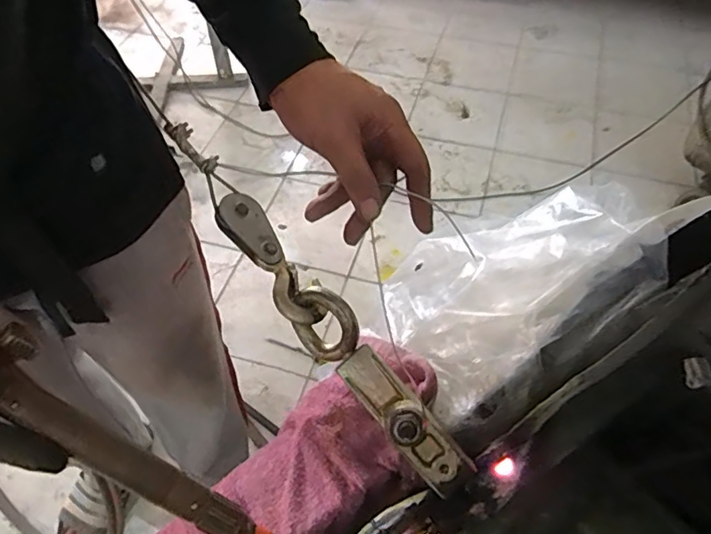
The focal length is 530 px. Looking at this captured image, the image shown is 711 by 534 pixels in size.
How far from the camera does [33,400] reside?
34.5 centimetres

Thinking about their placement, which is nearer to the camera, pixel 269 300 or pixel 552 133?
pixel 269 300

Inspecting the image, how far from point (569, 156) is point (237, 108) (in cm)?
116.7

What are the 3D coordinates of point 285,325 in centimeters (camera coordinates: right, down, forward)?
(-18.5, 15.5, 139.3)

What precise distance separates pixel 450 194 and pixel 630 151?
28.78 inches

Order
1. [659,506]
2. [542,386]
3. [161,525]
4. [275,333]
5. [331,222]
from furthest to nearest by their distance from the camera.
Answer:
1. [331,222]
2. [275,333]
3. [161,525]
4. [659,506]
5. [542,386]

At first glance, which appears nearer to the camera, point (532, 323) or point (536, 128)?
point (532, 323)

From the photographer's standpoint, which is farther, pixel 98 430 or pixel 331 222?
pixel 331 222

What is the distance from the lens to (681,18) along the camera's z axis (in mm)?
1976

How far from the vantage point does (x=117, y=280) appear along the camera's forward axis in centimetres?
50.1

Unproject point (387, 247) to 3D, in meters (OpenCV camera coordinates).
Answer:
(0.092, -0.055, 1.522)

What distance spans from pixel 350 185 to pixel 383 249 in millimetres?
1134

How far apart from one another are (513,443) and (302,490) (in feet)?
0.645

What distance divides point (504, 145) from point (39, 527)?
1.749 metres

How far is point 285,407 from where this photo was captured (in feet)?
4.082

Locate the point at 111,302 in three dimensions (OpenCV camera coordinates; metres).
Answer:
(-0.237, 0.034, 0.513)

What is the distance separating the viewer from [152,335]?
1.933 ft

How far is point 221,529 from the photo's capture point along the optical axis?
364 millimetres

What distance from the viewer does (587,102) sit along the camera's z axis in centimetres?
187.7

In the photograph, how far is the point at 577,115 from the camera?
1.877m

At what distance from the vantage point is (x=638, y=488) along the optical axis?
0.659 m

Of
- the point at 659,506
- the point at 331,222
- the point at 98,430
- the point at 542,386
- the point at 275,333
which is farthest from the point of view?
the point at 331,222

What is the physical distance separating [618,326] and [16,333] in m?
0.474
